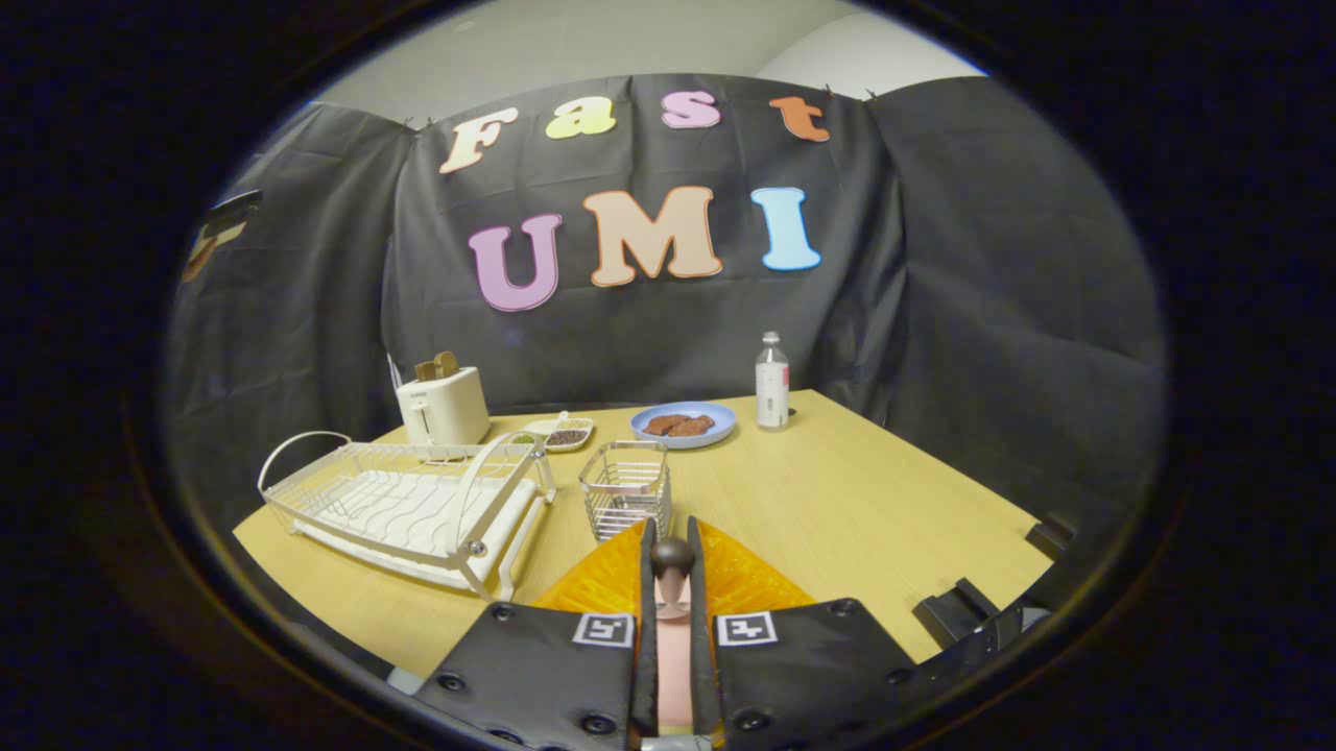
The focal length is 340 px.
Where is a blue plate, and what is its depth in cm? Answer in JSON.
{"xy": [684, 408], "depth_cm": 74.5}
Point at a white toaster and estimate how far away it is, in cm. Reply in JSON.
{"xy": [443, 405], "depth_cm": 52.8}
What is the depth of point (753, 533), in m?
0.351
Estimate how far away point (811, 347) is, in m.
0.891
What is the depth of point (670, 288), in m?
0.890
